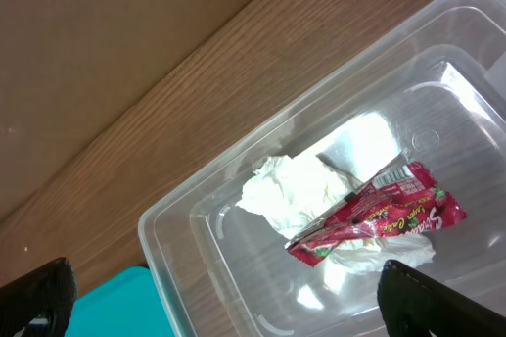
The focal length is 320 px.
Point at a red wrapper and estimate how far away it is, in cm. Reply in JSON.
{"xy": [400, 205], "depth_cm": 24.7}
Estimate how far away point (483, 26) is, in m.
0.205
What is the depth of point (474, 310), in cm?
6.4
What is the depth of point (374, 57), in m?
0.223
